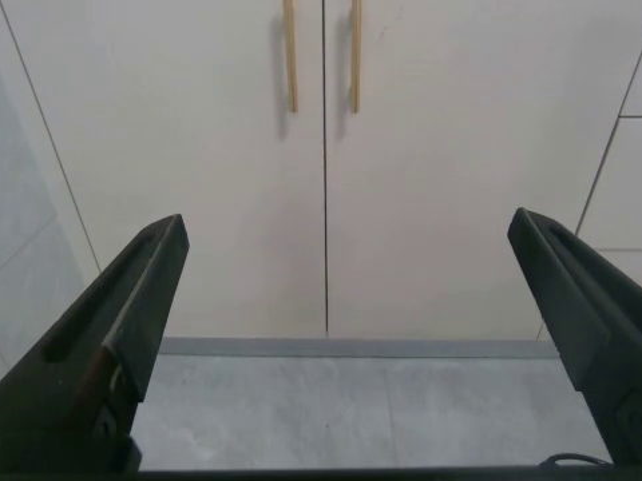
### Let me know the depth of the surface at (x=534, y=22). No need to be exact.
54 centimeters

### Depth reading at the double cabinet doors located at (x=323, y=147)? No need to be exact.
64 centimeters

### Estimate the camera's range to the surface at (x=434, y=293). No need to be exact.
81 centimeters

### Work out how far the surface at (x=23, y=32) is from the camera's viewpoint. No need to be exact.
57 centimeters

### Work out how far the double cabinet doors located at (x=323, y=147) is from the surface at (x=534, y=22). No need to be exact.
31 centimeters

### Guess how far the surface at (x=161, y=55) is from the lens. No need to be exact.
57 centimeters

